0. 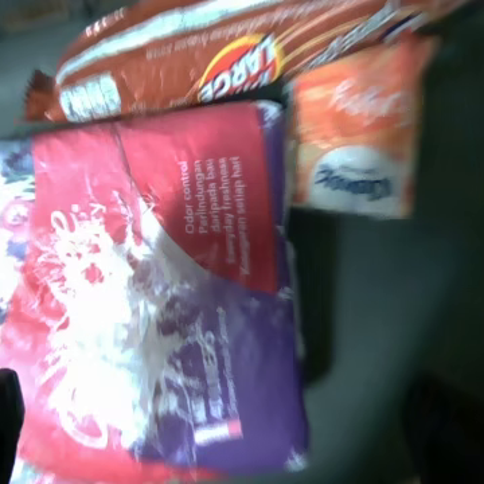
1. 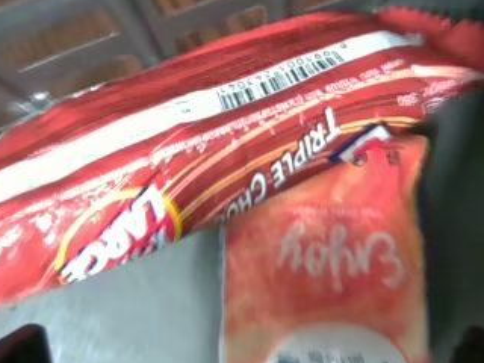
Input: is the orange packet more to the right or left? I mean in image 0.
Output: Right.
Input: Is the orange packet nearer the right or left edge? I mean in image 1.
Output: Right.
